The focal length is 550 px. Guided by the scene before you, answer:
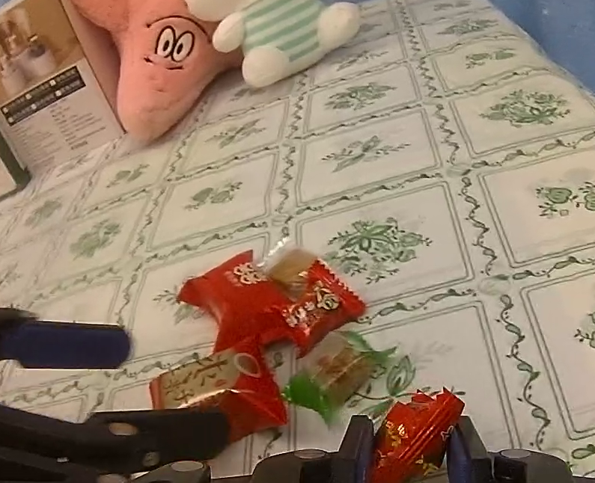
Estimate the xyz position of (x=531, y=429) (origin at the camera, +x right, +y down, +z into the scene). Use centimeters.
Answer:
(7.9, 6.4, 17.3)

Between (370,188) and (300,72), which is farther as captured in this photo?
(300,72)

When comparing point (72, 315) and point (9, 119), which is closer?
point (72, 315)

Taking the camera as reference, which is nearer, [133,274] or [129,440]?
[129,440]

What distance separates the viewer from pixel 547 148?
0.285 meters

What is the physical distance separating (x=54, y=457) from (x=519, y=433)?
0.149 m

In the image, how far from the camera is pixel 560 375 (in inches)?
7.21

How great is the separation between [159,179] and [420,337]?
10.88 inches

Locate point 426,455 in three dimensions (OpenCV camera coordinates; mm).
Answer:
(30, 52, 126)

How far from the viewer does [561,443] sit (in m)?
0.163

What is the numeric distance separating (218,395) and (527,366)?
4.58 inches

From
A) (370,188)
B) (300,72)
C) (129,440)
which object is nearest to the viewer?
(129,440)

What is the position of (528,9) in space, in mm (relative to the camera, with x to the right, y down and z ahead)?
(286, -314, 648)

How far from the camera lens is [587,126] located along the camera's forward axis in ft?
0.936

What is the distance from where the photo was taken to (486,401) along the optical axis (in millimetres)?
189

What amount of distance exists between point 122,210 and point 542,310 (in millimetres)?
314

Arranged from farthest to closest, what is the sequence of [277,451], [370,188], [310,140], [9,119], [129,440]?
[9,119] → [310,140] → [370,188] → [277,451] → [129,440]

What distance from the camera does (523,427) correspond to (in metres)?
0.174

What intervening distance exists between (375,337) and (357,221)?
0.265ft

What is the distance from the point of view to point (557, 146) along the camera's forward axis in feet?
0.928

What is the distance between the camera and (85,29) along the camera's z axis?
0.509 m

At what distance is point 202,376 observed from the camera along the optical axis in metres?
0.212

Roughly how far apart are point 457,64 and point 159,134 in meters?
0.262
